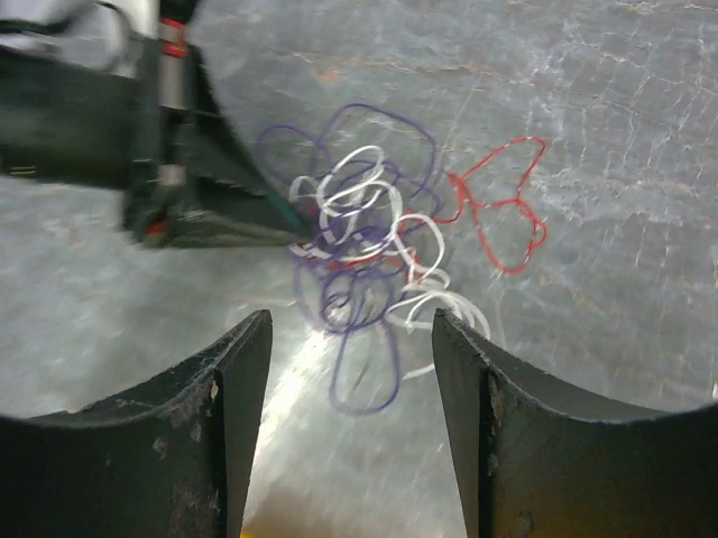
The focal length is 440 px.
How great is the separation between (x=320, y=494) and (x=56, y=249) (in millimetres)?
275

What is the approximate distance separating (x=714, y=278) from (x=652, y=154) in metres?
0.087

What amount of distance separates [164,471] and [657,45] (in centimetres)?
37.6

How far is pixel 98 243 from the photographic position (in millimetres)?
338

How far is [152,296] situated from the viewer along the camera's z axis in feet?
1.063

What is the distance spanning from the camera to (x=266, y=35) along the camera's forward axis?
34.4 centimetres

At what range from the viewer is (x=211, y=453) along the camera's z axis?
0.283 feet

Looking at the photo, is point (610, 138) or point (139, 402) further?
point (610, 138)

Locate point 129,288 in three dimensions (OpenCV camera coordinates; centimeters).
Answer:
(-17.1, 1.4, 32.8)

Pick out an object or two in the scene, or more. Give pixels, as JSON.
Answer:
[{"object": "cables", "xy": [357, 231]}]

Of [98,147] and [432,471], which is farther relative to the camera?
[432,471]

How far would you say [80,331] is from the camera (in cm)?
32.9

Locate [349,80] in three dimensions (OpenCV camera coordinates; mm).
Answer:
(-6, -142, 327)

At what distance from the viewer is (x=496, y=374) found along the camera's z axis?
0.297 feet

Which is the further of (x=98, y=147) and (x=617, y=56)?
(x=617, y=56)

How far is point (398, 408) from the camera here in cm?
28.5

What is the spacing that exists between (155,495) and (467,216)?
0.265 m

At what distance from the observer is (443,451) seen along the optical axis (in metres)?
0.276
